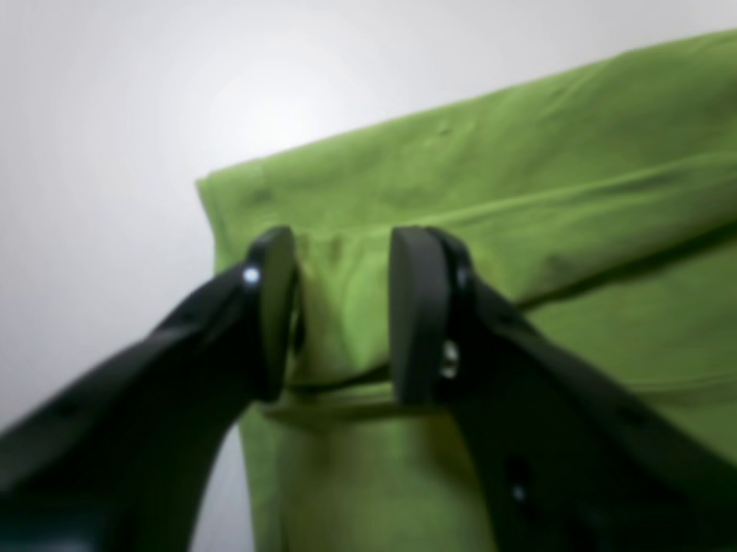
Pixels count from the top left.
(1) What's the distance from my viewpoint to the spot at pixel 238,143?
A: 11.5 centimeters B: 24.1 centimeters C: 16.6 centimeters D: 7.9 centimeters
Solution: C
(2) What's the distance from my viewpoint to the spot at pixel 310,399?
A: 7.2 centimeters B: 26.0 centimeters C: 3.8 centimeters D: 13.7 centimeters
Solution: D
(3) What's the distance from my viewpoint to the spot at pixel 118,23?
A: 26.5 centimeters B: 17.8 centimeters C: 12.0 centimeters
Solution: B
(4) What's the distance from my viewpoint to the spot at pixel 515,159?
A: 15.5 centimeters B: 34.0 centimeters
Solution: A
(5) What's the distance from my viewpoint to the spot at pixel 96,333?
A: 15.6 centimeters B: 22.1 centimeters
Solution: A
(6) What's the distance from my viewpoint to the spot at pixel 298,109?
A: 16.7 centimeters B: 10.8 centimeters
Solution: A
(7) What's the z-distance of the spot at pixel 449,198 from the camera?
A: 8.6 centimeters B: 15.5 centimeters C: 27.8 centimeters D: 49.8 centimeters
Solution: B
